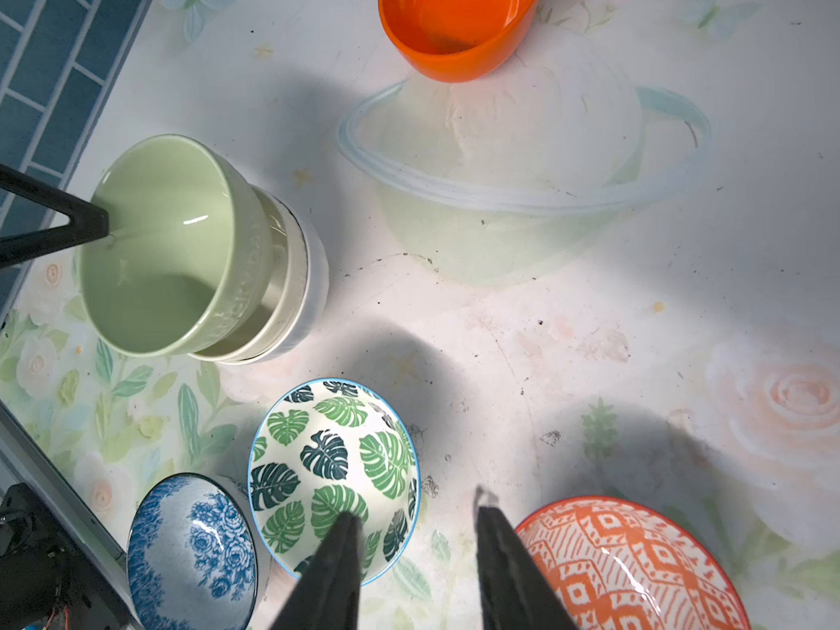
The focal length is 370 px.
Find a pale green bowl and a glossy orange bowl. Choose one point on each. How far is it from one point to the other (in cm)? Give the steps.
Pale green bowl: at (176, 273), depth ≈ 23.5 cm
Glossy orange bowl: at (456, 21), depth ≈ 29.2 cm
Gap in the image plane ≈ 26.8 cm
Depth gap = 29.2 - 23.5 = 5.7 cm
Total distance = √(gap in the image plane² + depth gap²) = √(26.8² + 5.7²) = 27.4 cm
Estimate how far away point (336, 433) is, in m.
0.283
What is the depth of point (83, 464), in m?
0.372
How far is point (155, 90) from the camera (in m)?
0.395
